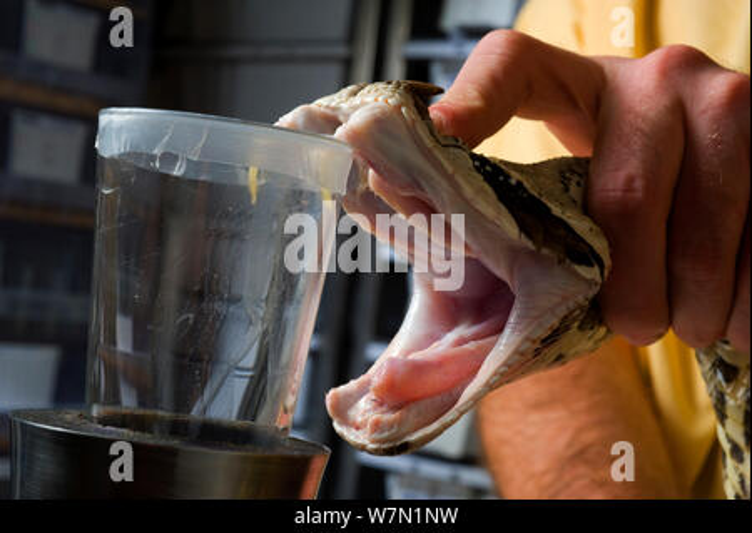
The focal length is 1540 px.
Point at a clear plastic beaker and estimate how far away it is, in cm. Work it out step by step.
Pixel: (208, 263)
Edge pixels: (191, 413), (221, 119)
Size in the image = √((221 − 191)² + (413 − 119)²) = 296 px
Physical size ≈ 7.6 cm
Depth = focal length × physical size / size in the image = 1540 × 7.6 / 296 = 39.5 cm
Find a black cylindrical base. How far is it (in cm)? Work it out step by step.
Pixel: (157, 458)
Edge pixels: (14, 451), (325, 465)
Size in the image = √((325 − 14)² + (465 − 451)²) = 311 px
Physical size ≈ 7.6 cm
Depth = focal length × physical size / size in the image = 1540 × 7.6 / 311 = 37.6 cm
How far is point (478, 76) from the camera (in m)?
0.55
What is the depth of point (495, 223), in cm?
47.7
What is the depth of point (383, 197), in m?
0.48
